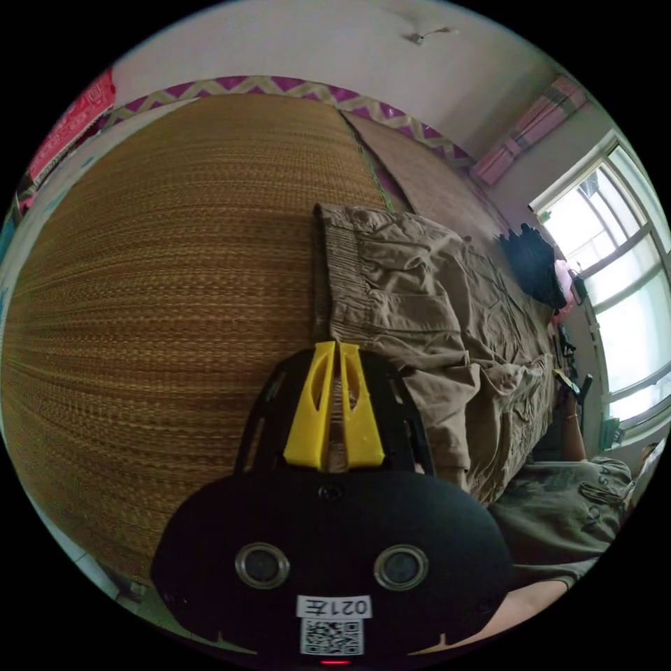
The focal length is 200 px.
- Looking at this photo, what's the depth of the point at (386, 168)?
- ~0.463 m
- Going by depth from the camera, is the point at (229, 231) the nearer one relative to the point at (426, 186)?
- Yep
- What depth would a depth sensor at the camera report for the point at (251, 206)?
- ~0.214 m
- How far does the point at (461, 196) lie from the point of view of this shot?
- ~0.715 m
- distance from camera to the point at (316, 217)?
- ~0.245 m
- How long would a straight line from the point at (316, 217) to the point at (251, 206) be?
- ~0.093 m
